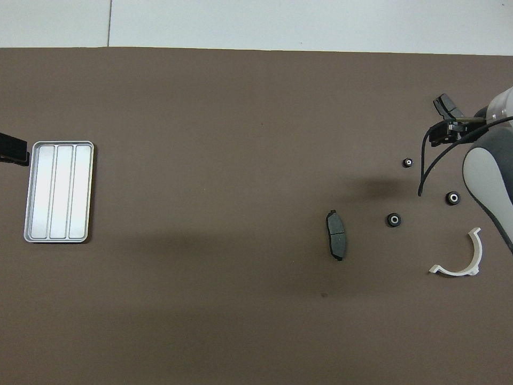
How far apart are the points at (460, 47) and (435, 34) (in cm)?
7.0
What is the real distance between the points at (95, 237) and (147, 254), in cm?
12.8
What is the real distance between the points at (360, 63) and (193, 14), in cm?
44.7
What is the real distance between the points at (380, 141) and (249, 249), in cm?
41.3
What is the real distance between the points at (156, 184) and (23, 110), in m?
0.380
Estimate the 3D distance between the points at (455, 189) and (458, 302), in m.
0.265
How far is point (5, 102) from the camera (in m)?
0.905
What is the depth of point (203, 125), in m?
0.900
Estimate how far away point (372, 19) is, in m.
0.950
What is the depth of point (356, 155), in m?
0.894
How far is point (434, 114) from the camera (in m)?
0.903
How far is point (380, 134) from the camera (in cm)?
90.0
